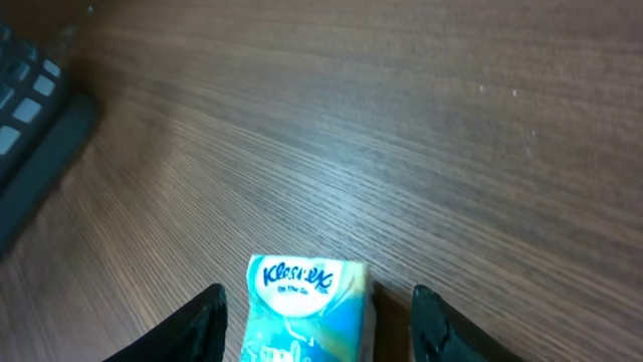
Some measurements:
Find how much deeper point (442, 78) is than point (420, 329) in this image.
Answer:
3.5 in
Tell me the distance from the viewpoint to point (548, 96).
Answer:
5.7 in
Which of these is closer to the viewer: point (466, 283) or point (170, 194)?
Answer:
point (466, 283)
How much distance lies between point (561, 218) and point (420, 329), point to point?
Answer:
3.1 in
At what distance from the camera does point (376, 155) appear?
Answer:
6.8 in
Find the depth of point (561, 218).
Answer:
4.9 in
